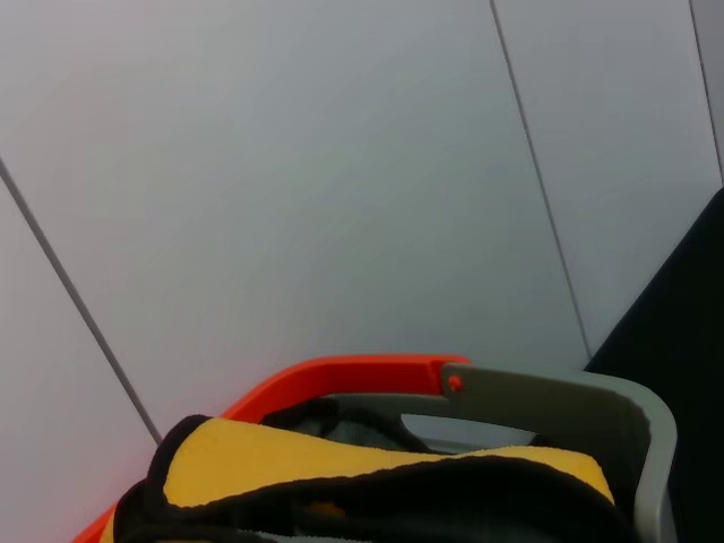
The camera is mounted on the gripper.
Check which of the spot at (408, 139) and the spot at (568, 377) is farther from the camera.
spot at (408, 139)
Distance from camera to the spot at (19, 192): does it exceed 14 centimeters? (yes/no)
yes
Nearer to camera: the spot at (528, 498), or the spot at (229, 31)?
spot at (528, 498)
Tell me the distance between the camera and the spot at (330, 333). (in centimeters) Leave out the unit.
48
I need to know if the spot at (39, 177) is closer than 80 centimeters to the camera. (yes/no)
yes
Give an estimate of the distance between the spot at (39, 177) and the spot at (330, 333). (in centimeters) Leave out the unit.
21
